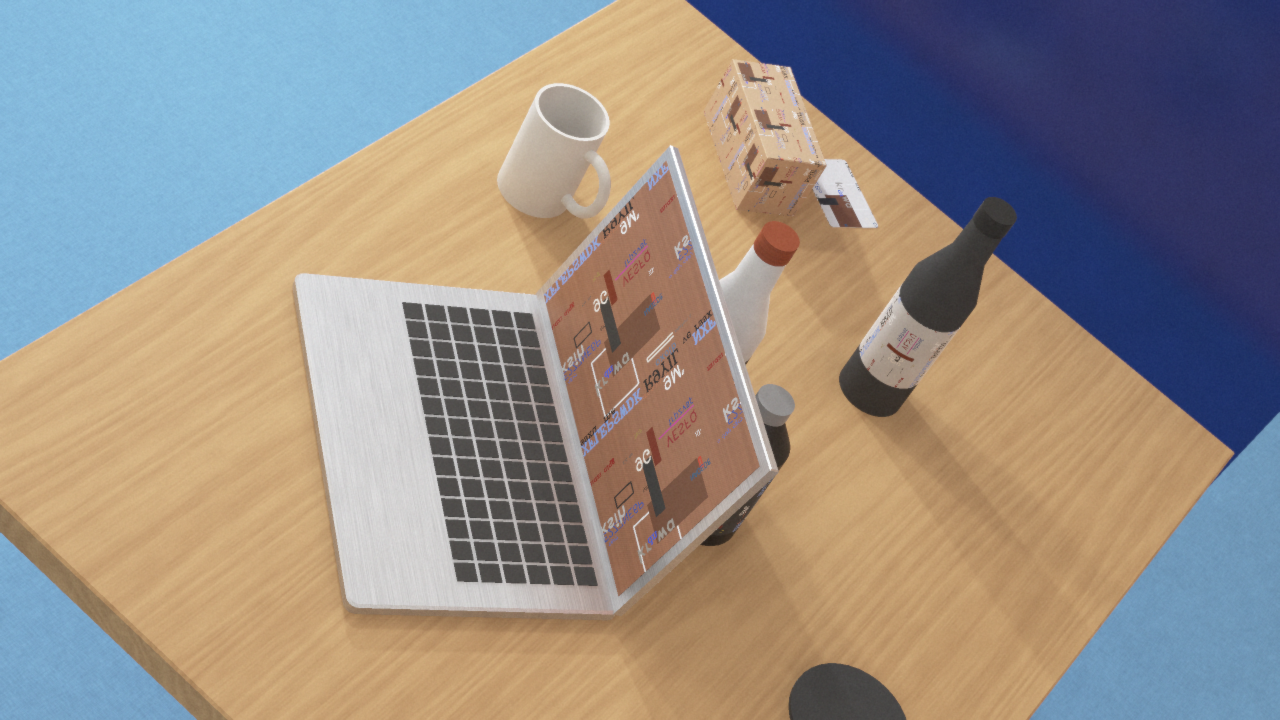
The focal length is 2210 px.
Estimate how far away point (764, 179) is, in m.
1.967
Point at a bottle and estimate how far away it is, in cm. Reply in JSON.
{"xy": [924, 315], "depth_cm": 180.1}
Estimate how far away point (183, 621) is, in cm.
149.4
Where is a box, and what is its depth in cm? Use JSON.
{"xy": [764, 138], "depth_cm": 196.0}
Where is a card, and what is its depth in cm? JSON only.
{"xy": [842, 197], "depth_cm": 206.2}
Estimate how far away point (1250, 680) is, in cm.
294.7
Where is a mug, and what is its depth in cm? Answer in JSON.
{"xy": [556, 154], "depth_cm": 183.2}
